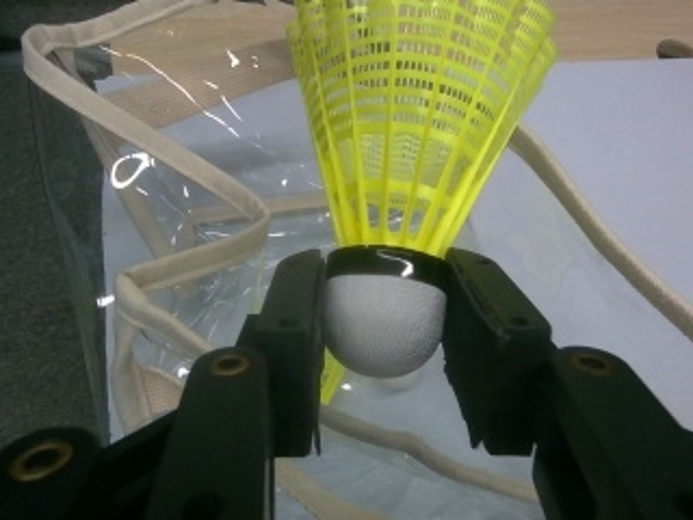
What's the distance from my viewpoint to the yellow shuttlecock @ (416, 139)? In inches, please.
about 3.2 in

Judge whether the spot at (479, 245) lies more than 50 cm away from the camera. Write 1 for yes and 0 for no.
0

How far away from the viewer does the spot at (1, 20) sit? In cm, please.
about 113.6 cm

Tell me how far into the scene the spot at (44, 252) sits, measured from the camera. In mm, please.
about 947 mm

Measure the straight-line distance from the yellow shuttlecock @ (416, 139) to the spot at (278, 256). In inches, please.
about 9.6 in

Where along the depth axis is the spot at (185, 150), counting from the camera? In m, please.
about 0.194 m

